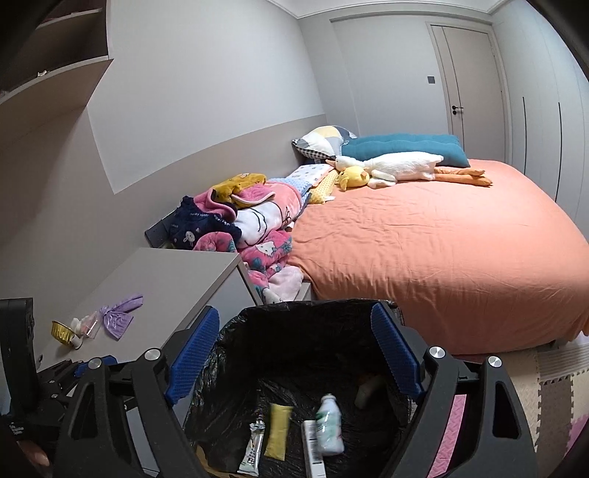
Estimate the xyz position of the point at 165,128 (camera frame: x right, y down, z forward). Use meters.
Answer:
(-0.531, -0.493, 0.720)

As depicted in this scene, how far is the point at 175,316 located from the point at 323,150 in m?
1.67

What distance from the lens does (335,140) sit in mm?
1743

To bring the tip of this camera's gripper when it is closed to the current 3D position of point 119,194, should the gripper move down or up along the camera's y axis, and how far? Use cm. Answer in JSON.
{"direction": "up", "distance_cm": 22.1}

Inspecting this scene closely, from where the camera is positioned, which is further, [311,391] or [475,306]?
[475,306]

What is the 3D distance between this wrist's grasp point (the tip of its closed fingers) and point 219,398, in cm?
35.1

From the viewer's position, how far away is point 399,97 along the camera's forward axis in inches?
79.36

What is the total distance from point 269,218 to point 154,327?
656 mm

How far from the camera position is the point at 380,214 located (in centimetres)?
102.9

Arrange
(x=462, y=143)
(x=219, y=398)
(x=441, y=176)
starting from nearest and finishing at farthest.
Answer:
(x=219, y=398)
(x=441, y=176)
(x=462, y=143)

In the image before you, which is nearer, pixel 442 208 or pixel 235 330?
pixel 235 330

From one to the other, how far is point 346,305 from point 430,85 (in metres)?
2.85

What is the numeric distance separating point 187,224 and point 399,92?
8.818ft

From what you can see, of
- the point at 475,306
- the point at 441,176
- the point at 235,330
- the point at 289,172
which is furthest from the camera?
the point at 289,172

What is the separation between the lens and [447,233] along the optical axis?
2.542 ft

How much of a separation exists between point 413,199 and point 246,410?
3.854 feet

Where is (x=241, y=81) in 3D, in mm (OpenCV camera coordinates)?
(-334, -1046, 1103)

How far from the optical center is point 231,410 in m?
0.35

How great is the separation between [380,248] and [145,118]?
41.56 inches

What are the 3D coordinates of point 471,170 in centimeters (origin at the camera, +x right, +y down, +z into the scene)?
(114.4, -50.7, 107.8)

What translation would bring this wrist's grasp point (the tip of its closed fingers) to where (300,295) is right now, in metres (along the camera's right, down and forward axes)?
(0.019, 0.130, 0.652)

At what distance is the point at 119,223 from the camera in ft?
1.97

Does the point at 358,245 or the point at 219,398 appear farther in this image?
the point at 358,245

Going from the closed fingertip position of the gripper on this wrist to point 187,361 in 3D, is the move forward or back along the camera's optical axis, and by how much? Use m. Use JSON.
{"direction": "back", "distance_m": 0.052}

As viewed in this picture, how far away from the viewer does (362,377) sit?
1.395ft

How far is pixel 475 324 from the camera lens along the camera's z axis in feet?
1.94

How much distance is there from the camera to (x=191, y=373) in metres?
0.08
